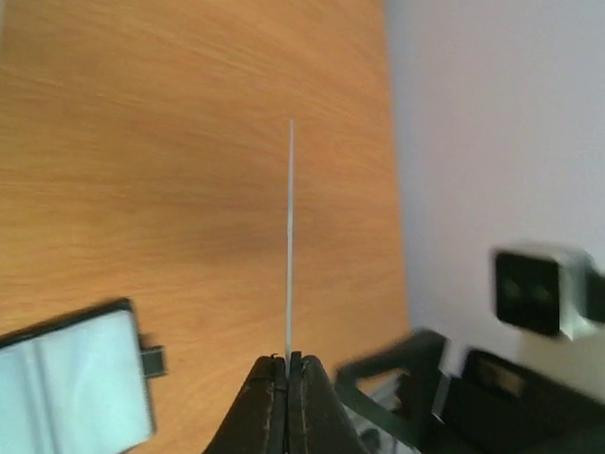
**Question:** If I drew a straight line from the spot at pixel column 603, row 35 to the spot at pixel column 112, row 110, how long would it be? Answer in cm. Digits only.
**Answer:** 68.2

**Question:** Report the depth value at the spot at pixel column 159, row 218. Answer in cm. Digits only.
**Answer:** 36.1

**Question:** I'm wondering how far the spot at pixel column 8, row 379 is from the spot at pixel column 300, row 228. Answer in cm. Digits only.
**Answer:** 32.9

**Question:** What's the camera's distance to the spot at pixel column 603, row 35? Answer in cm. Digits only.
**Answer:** 66.0

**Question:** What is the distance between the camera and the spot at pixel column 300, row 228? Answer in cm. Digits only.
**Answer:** 52.5

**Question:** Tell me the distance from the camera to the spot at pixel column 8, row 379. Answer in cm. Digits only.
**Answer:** 25.3

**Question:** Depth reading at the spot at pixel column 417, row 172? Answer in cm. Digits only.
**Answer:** 80.1

